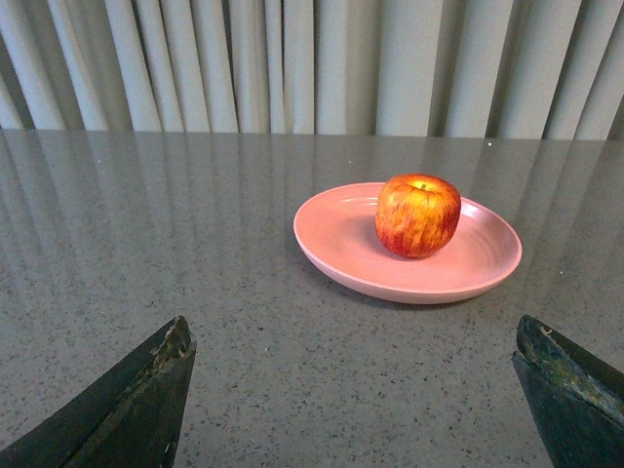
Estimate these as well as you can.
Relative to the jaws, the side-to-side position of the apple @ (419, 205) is 0.074 meters right.
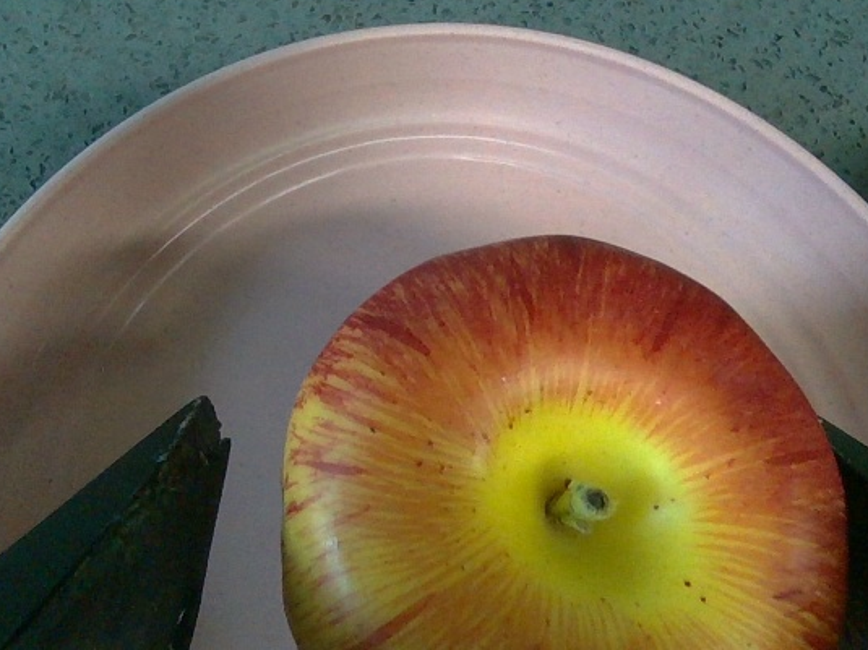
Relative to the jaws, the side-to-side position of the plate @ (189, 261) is 0.060 meters left.
